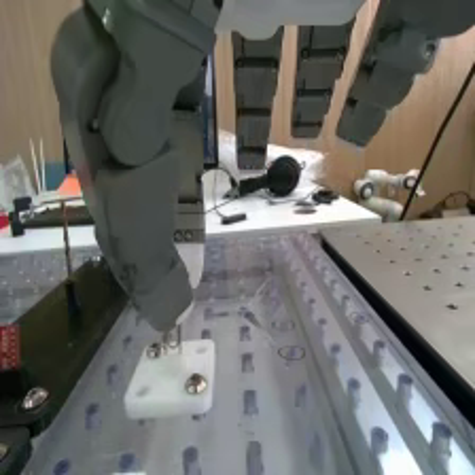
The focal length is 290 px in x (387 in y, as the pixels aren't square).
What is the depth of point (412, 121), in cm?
257.9
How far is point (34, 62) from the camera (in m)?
2.500
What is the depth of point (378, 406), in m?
0.130
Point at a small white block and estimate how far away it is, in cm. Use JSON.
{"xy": [160, 397], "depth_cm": 13.1}
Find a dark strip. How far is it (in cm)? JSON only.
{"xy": [79, 340], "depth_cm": 17.2}
